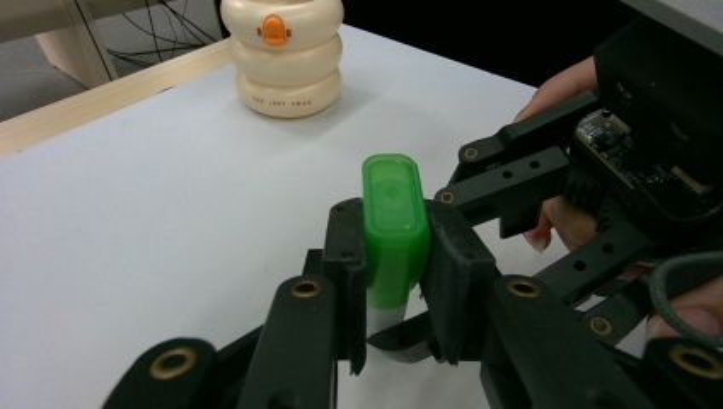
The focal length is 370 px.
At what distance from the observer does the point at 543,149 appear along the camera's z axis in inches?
5.82

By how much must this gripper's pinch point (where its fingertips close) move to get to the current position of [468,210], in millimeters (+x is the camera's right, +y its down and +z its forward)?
(32, -5, 31)

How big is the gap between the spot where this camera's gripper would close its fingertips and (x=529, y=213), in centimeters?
7.8

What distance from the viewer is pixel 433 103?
390mm

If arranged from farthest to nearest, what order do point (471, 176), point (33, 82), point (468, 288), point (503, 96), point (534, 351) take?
point (33, 82), point (503, 96), point (471, 176), point (468, 288), point (534, 351)

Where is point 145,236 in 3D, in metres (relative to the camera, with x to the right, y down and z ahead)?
(-0.145, 0.021, 0.247)

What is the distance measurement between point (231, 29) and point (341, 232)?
0.933 ft

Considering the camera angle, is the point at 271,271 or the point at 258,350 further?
the point at 271,271

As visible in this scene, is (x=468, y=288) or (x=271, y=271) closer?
(x=468, y=288)

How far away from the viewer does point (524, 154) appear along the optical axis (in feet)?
0.486

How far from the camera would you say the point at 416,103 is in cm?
38.8

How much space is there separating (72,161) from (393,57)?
354mm

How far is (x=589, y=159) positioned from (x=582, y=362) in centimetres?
10.0

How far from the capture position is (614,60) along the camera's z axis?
108 millimetres

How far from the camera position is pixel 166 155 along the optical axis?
0.305 metres

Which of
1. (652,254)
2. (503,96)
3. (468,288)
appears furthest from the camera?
(503,96)

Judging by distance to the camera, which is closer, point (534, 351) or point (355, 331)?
point (534, 351)

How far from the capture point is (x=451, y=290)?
0.078 m

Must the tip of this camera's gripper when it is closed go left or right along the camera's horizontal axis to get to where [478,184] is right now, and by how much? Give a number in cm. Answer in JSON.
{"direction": "right", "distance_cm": 3.5}

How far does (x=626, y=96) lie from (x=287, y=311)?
0.385 ft

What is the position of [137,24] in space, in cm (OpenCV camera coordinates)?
(-128.5, -103.4, 210.3)

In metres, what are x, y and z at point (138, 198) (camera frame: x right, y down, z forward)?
(-0.163, -0.005, 0.270)

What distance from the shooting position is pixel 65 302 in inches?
8.29

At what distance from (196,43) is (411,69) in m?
2.009

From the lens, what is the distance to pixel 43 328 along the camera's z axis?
0.200 meters

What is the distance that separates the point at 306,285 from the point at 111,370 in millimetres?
177

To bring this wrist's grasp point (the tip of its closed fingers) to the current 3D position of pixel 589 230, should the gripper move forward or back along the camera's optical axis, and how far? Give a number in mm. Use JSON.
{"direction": "forward", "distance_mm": 29}
